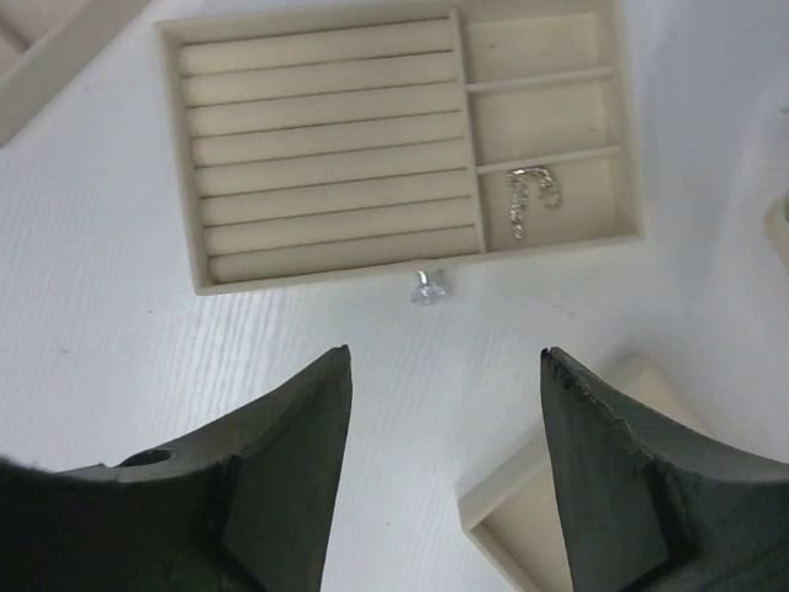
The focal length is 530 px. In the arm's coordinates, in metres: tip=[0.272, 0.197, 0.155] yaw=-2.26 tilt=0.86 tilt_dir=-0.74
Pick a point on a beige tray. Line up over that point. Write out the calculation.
Beige tray: at (363, 114)
Where the gripper would land: (431, 320)
Offset right in the image ≈ -0.036 m
Offset up in the image ≈ 0.108 m
Image right, in the arm's axes = (cos(yaw), sin(yaw)) = (cos(-2.26), sin(-2.26)) = (-0.636, -0.772)
Image up, in the arm's axes = (-sin(yaw), cos(yaw)) = (0.772, -0.636)
Move = offset right · image right + offset up · image up = -0.036 · (-0.636, -0.772) + 0.108 · (0.772, -0.636) = (0.106, -0.041) m
Goal = tip + move = (0.272, 0.197) + (0.106, -0.041) = (0.378, 0.156) m
Distance to move = √(0.106² + (-0.041)²) = 0.114 m
Lined up to begin with (within 0.02 m)? 0.114 ≥ 0.02, so no
